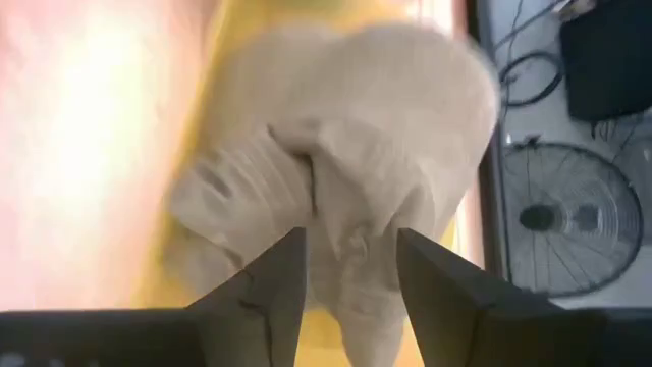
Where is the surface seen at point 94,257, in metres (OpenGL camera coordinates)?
(-0.137, -0.043, -0.195)

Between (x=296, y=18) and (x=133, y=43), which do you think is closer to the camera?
(x=133, y=43)

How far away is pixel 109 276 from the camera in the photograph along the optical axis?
198mm

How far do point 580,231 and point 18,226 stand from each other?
1.46 m

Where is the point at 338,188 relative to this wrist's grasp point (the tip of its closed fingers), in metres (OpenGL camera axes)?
(-0.004, 0.017, -0.044)

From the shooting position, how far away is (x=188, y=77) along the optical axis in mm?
231

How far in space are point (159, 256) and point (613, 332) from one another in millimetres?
224

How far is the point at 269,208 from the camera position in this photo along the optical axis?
0.533ft

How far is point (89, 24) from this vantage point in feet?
0.68

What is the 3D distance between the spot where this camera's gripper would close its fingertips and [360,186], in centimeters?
4.3

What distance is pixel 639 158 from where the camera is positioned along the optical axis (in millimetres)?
2213

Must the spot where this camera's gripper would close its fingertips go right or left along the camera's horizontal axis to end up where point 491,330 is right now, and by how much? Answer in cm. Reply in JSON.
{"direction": "right", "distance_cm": 1.8}

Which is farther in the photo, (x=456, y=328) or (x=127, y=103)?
(x=127, y=103)

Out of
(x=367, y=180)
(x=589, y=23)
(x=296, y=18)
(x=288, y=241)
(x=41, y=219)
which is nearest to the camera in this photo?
(x=288, y=241)

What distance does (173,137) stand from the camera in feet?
0.73

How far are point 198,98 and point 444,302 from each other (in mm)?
216

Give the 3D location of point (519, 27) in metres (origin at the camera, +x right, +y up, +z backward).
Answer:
(1.119, 0.907, -1.871)

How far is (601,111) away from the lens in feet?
6.27

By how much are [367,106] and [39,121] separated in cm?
19.1

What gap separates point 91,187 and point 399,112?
187 mm

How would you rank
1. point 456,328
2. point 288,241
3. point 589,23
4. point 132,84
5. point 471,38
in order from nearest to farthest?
point 456,328 < point 288,241 < point 132,84 < point 471,38 < point 589,23

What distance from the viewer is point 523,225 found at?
4.107 feet

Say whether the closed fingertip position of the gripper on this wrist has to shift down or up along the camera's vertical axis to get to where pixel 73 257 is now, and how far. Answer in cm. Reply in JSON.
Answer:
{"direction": "down", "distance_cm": 2.4}

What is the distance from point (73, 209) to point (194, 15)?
0.15 meters

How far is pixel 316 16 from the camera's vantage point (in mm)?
278

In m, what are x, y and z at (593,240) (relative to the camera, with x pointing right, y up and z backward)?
(0.927, -0.188, -1.121)

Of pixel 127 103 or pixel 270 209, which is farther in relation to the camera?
pixel 127 103
